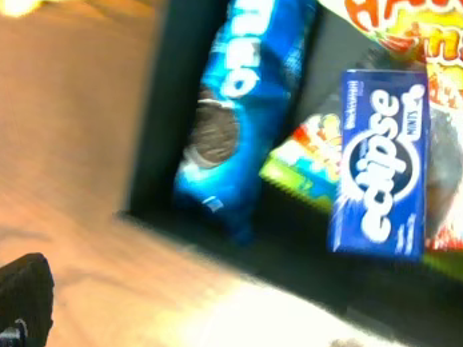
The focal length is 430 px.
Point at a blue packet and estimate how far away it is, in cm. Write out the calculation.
Position in the image: (251, 78)
Opposite edges: (212, 44), (301, 72)
Span in the image = sqrt((301 - 212)^2 + (72 - 44)^2) = 93 px
Real span ≈ 4.9 cm
Distance from the camera = focal length * real span / span in the image = 430 * 4.9 / 93 = 22.7 cm
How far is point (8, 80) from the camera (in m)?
0.36
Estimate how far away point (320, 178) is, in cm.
21.3
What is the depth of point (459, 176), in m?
0.18
